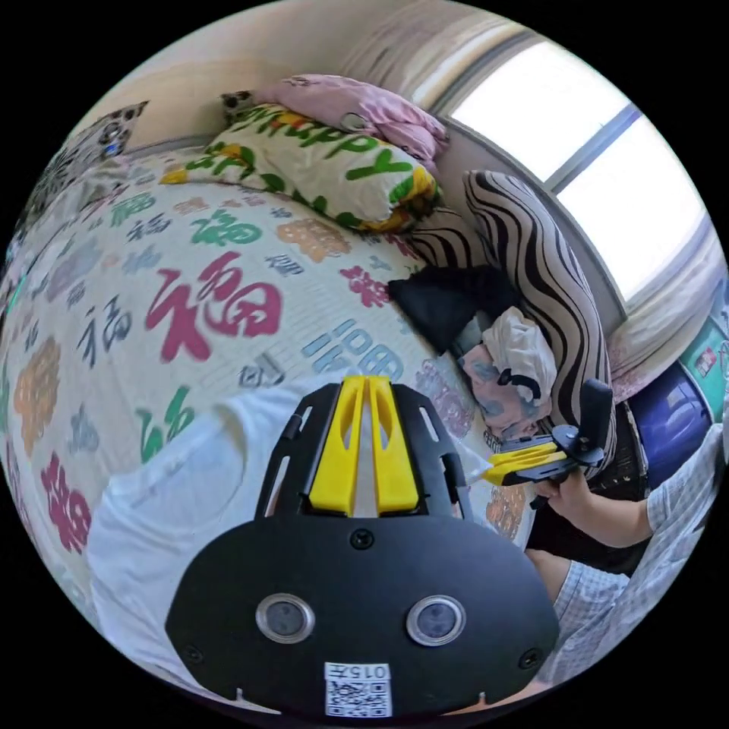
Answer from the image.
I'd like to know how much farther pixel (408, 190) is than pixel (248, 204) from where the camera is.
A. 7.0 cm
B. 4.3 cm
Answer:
A. 7.0 cm
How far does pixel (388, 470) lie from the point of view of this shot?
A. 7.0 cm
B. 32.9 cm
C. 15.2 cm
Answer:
A. 7.0 cm
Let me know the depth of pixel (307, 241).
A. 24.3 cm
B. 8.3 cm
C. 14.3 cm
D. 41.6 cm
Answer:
D. 41.6 cm
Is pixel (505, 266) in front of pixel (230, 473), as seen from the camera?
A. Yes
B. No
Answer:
B. No
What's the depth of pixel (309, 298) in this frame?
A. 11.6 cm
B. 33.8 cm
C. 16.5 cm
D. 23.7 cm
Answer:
B. 33.8 cm
